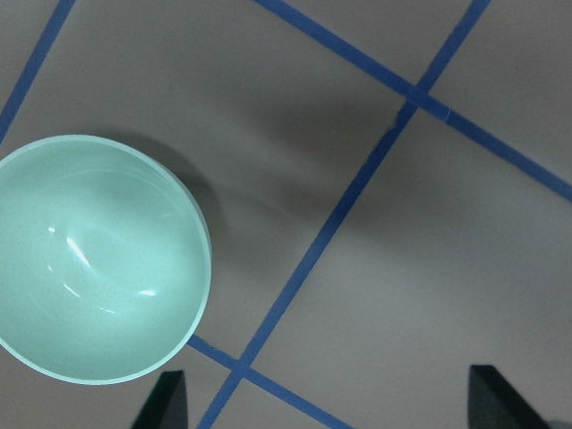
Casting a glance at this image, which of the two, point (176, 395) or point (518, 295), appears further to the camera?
point (518, 295)

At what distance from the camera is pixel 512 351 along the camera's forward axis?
32.5 centimetres

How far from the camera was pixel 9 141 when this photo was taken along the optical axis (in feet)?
1.061

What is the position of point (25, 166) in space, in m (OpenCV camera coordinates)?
(-0.149, -0.028, 0.265)

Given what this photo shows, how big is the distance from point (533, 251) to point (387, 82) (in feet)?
0.499

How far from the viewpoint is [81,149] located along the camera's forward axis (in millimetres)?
270

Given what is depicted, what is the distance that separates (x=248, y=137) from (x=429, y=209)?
133 millimetres

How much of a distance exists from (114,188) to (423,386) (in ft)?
0.848

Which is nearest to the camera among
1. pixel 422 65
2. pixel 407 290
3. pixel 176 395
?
pixel 176 395

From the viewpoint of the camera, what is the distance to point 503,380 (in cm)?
13.2

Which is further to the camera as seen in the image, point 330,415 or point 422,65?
point 330,415

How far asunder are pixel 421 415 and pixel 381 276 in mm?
108

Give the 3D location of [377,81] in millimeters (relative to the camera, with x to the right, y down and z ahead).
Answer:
(61, -88, 306)

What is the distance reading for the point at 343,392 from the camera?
1.106 ft

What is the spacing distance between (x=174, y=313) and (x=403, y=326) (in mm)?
159

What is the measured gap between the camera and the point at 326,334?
332 mm

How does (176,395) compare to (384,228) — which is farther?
(384,228)

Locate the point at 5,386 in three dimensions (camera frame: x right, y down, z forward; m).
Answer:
(-0.211, 0.130, 0.349)

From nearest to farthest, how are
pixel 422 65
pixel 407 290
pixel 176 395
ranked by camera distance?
pixel 176 395, pixel 422 65, pixel 407 290

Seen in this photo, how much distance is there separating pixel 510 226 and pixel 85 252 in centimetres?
29.3

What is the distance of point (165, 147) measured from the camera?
319 millimetres

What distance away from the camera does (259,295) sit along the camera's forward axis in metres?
0.331

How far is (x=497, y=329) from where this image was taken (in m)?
0.324
